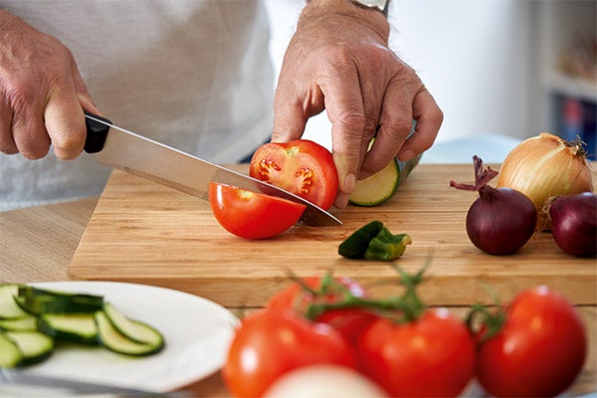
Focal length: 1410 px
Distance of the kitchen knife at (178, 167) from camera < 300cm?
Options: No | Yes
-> Yes
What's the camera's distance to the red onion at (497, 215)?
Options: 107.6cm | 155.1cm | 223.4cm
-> 107.6cm
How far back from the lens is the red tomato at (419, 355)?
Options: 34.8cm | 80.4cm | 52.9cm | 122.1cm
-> 80.4cm
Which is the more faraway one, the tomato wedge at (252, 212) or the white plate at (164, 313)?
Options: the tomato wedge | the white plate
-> the tomato wedge
